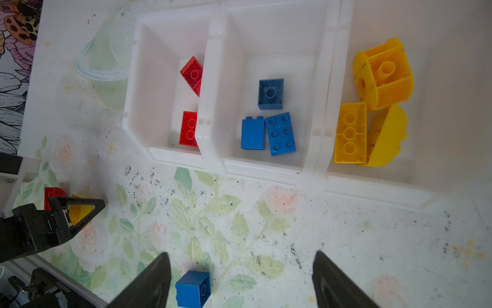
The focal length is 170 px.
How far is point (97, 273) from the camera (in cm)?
33.9
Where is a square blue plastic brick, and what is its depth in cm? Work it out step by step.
Location: (193, 290)
Edge pixels: (176, 289), (210, 289)
Size in pixels = 210 - 176 = 34 px
Real size ~ 5.0 cm
Depth = focal length * real size / size in pixels = 170 * 5.0 / 34 = 25.0 cm
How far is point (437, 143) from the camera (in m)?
0.168
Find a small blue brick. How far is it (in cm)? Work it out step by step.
Location: (270, 92)
Edge pixels: (258, 94), (282, 94)
Size in pixels = 282 - 258 = 24 px
Real size ~ 3.1 cm
Depth = focal length * real size / size in pixels = 170 * 3.1 / 24 = 22.0 cm
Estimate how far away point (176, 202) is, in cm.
29.0
